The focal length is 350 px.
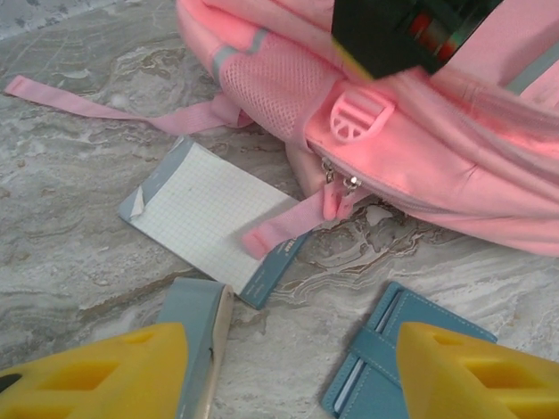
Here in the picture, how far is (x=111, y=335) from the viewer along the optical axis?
263 millimetres

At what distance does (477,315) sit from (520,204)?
0.105 metres

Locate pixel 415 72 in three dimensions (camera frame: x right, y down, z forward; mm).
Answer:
(83, -84, 212)

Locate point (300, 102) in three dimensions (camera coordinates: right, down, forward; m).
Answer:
(0.014, -0.071, 0.233)

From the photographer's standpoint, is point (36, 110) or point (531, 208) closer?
point (531, 208)

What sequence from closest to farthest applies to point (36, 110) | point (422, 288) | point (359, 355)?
point (359, 355)
point (422, 288)
point (36, 110)

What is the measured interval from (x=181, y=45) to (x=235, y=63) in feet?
0.658

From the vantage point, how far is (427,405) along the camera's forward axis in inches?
2.92

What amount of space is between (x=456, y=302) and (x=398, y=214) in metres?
0.082

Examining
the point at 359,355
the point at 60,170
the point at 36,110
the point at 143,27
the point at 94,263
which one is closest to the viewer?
the point at 359,355

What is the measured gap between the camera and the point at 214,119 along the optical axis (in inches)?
13.95

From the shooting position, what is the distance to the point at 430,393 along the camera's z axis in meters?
0.073

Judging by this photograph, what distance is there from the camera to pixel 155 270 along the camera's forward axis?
0.935 feet

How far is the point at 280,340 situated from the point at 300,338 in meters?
0.015

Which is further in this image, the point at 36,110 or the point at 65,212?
the point at 36,110

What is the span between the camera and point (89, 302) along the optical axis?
0.904ft

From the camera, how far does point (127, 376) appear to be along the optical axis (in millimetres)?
64

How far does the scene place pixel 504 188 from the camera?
0.194m

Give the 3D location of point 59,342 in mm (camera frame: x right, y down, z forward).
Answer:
(-165, 100, 263)

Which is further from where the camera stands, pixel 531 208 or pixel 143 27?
pixel 143 27

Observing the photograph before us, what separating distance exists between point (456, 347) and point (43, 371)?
83mm

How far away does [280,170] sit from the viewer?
0.323 meters

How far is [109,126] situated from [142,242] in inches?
5.49
